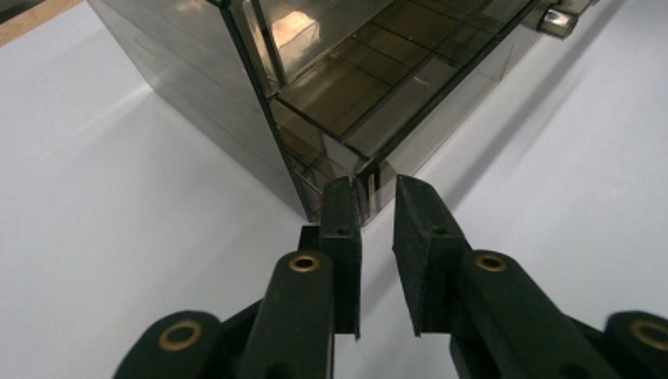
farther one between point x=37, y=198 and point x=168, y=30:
Point x=37, y=198.
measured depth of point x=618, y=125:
0.17m.
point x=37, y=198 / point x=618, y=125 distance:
0.28m.
